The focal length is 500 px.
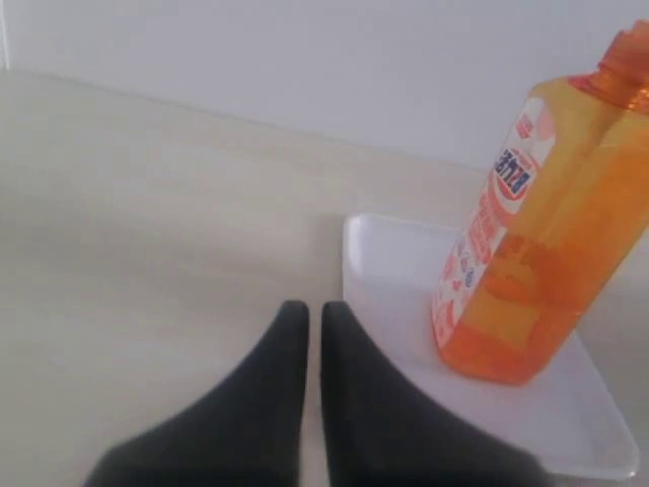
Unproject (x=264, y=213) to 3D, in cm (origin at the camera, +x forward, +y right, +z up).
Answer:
(49.4, -5.8, 0.7)

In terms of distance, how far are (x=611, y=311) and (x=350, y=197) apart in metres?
0.276

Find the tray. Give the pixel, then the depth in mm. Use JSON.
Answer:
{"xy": [391, 264], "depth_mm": 462}

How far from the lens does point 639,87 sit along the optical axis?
266 millimetres

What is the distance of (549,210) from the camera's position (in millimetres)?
294

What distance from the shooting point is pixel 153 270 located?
15.58 inches

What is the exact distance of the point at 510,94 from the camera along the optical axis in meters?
0.628

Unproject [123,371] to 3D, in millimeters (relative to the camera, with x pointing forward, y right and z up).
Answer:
(314, -124, -94)

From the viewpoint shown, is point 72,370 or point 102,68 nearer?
point 72,370

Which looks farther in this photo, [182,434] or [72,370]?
[72,370]

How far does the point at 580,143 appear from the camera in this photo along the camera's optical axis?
0.896 feet

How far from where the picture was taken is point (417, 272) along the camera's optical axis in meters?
0.459

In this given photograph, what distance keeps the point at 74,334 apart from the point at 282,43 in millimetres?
418

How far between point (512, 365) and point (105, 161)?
424 mm

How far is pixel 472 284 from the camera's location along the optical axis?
1.112 feet

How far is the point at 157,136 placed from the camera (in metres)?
0.584

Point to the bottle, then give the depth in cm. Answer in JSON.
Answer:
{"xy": [543, 233], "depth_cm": 30.2}

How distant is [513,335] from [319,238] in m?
0.198

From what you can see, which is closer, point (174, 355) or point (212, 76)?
point (174, 355)
